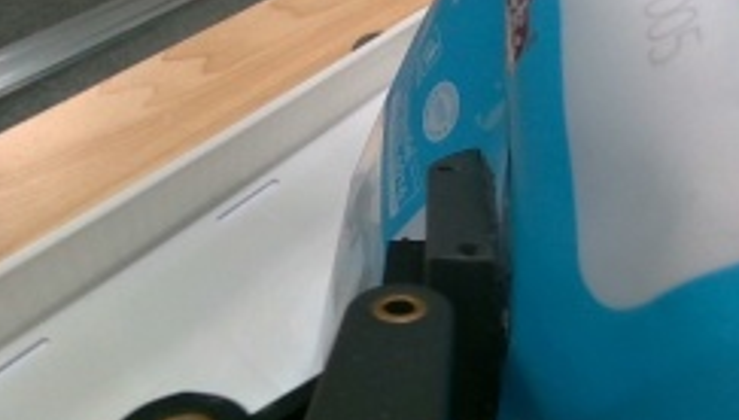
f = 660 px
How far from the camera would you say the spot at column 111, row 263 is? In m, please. 0.280
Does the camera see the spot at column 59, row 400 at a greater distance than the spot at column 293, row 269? Nope.
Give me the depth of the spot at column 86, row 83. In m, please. 1.229
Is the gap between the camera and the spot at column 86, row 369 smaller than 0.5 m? Yep.
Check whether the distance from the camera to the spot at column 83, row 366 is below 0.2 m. Nope.
